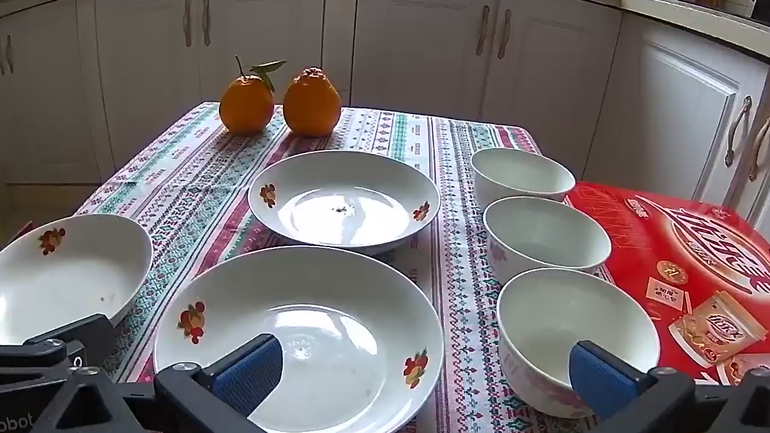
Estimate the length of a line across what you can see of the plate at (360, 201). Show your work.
Real size ≈ 18.1 cm
Opposite edges: (250, 186), (437, 213)
Size in the image = √((437 - 250)² + (213 - 186)²) = 189 px
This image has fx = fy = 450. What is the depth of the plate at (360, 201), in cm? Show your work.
Depth = focal length × real size / size in the image = 450 × 18.1 / 189 = 43.1 cm
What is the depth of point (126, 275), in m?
0.305
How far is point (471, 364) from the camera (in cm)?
29.8
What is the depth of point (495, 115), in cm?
127.9
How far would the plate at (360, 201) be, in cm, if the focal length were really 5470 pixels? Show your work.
Depth = focal length × real size / size in the image = 5470 × 18.1 / 189 = 523.8 cm
